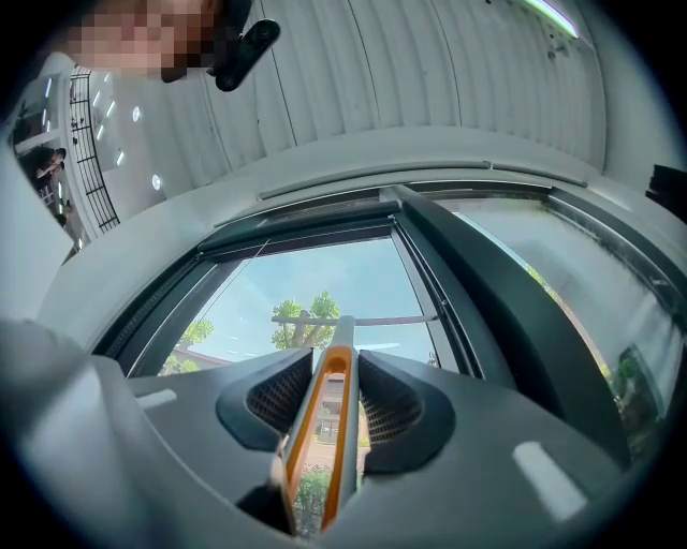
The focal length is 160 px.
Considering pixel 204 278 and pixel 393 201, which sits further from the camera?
pixel 204 278

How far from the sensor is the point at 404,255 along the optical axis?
35.8 cm

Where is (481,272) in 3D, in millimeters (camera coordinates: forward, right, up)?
(157, 168, 0)

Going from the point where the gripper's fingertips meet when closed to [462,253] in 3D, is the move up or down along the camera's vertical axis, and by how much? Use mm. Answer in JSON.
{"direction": "up", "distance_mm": 79}

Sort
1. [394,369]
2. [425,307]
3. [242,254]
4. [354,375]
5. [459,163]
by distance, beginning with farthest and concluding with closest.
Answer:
[459,163] > [242,254] > [425,307] > [354,375] > [394,369]

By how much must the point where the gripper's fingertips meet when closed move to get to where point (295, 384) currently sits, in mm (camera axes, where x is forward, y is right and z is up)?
(-29, -17, -8)

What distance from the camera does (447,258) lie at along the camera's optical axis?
8.53 inches

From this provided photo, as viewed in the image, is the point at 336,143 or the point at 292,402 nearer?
the point at 292,402

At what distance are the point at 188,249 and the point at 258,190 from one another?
0.754m

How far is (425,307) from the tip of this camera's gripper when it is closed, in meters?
0.194

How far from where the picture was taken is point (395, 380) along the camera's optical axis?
5.9cm

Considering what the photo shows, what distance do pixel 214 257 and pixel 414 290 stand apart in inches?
30.59

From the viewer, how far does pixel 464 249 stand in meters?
0.197

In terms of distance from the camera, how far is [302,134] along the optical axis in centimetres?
108.1

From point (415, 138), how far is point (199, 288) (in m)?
1.543

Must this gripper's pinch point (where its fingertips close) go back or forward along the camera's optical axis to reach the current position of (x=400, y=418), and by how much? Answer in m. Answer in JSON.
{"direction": "back", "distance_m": 0.052}

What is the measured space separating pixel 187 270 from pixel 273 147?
4.100ft

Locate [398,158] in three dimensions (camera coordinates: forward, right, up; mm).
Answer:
(923, 397, 768)

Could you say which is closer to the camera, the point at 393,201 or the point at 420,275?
the point at 420,275

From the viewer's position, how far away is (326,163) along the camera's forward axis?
1.021m

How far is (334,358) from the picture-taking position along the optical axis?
97 mm

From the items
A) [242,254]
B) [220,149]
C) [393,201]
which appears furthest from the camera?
[220,149]

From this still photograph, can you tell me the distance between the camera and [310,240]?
0.512 metres

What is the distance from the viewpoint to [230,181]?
820 millimetres

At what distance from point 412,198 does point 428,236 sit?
218 millimetres

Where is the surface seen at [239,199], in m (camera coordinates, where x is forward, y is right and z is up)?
(0.911, -0.646, 0.473)

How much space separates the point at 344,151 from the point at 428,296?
1.182 m
